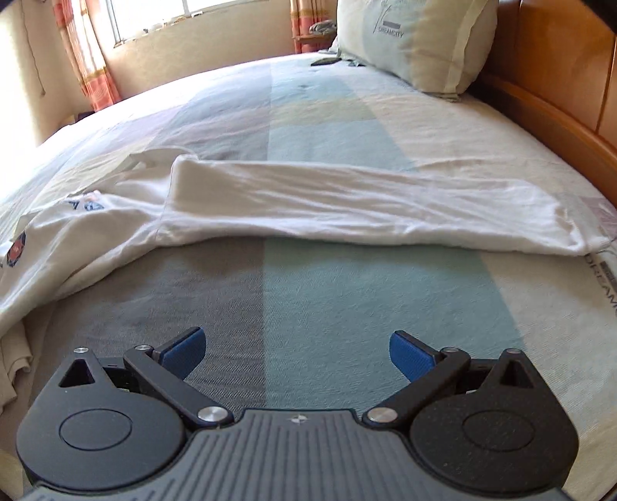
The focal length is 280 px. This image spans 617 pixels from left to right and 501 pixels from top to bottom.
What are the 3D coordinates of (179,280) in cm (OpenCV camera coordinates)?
(-9.1, 1.2, 20.7)

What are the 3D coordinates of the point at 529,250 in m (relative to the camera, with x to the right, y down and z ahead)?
(0.188, -0.012, 0.179)

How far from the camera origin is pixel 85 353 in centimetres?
7.2

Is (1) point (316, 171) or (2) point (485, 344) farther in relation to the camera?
(1) point (316, 171)

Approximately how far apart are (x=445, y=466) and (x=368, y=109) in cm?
46.9

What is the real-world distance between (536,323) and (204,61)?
2.503 meters

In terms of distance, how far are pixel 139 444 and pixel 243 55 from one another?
8.086ft

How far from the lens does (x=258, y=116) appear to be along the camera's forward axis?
422mm

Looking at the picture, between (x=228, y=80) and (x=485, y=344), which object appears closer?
(x=485, y=344)

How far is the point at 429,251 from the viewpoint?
0.195 meters

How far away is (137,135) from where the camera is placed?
1.620ft

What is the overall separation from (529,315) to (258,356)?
0.590ft

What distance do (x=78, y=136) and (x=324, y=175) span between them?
3.200 feet

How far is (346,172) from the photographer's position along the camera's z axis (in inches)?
10.84

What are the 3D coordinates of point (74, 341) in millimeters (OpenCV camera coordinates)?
(-185, 64, 178)

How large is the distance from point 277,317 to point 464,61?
0.603 metres

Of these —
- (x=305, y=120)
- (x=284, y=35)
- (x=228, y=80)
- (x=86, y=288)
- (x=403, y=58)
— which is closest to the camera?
(x=86, y=288)

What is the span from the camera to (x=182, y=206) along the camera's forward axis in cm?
26.5

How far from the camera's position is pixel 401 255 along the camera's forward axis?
19.7cm

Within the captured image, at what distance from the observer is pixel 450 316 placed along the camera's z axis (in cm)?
15.9

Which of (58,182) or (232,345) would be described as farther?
(58,182)

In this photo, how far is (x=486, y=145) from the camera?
0.299 metres

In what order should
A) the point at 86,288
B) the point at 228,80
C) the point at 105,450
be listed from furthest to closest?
1. the point at 228,80
2. the point at 86,288
3. the point at 105,450
